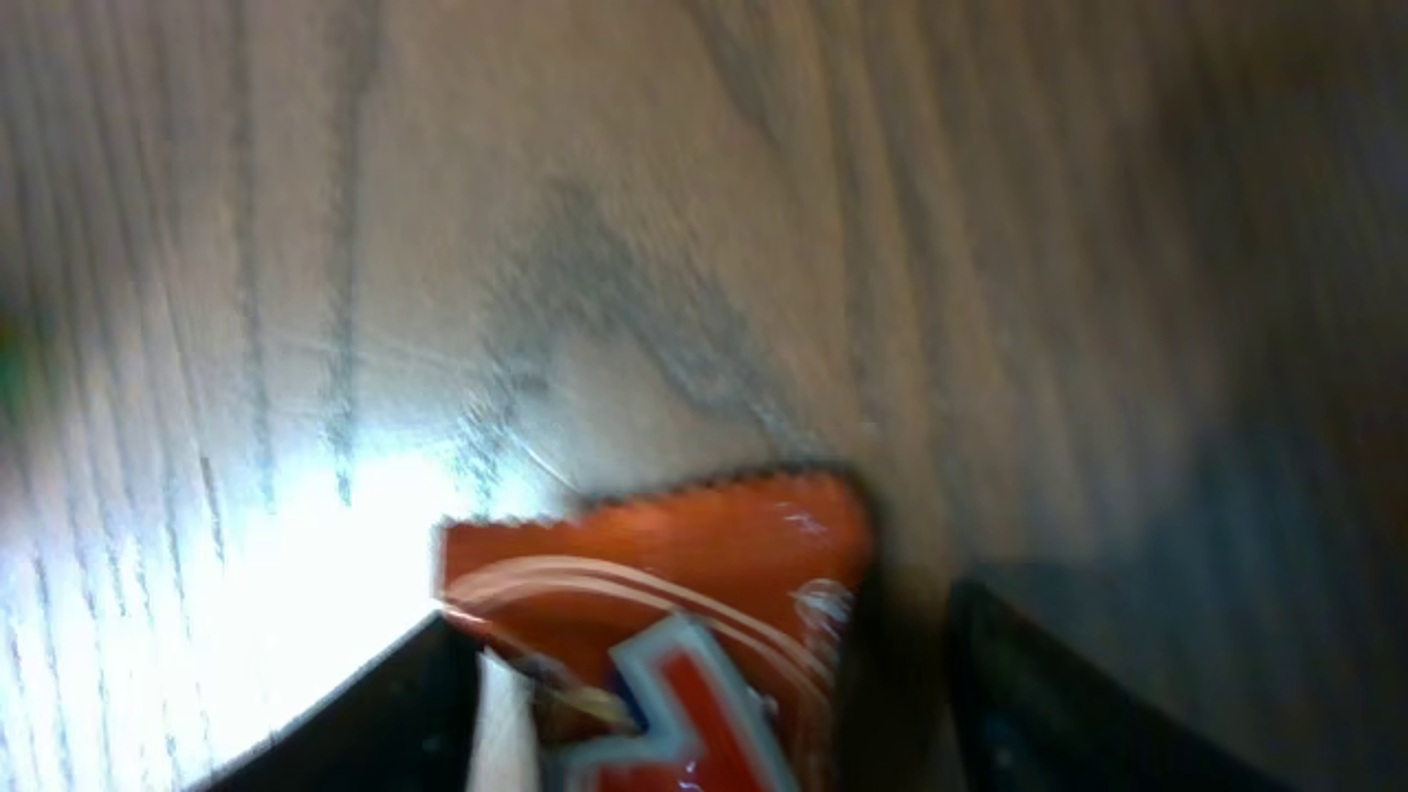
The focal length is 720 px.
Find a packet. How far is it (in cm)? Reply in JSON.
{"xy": [663, 606], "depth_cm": 8.5}
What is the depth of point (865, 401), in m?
0.102
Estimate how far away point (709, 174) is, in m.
0.107
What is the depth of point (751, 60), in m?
0.107
